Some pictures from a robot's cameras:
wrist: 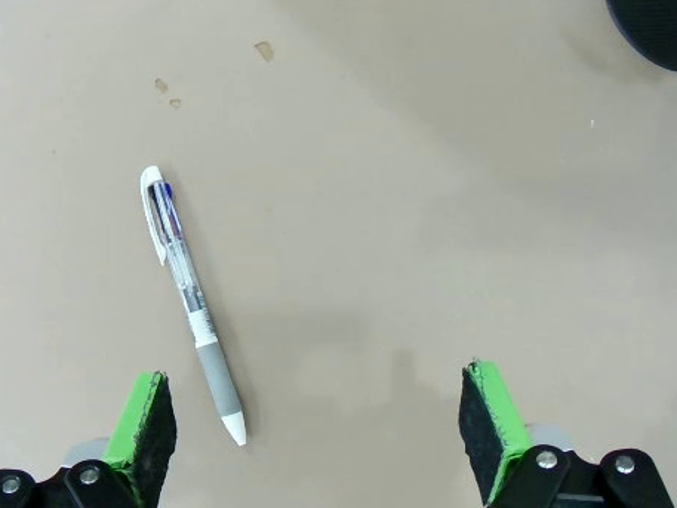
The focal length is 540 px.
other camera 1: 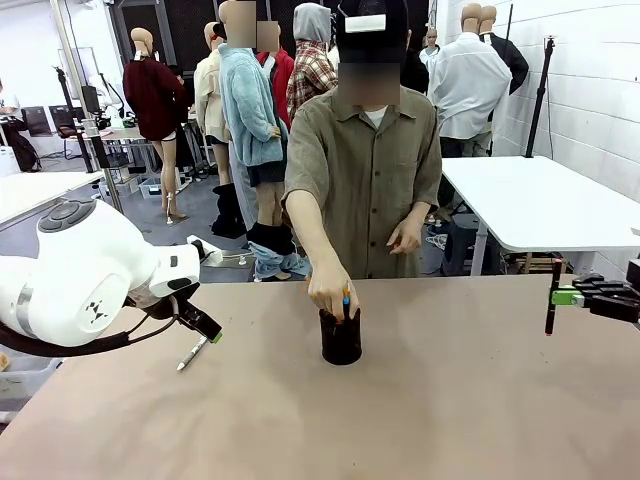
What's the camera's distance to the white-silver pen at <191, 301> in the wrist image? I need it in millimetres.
It's roughly 243 mm from the lens.
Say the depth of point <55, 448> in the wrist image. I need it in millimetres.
About 250 mm.
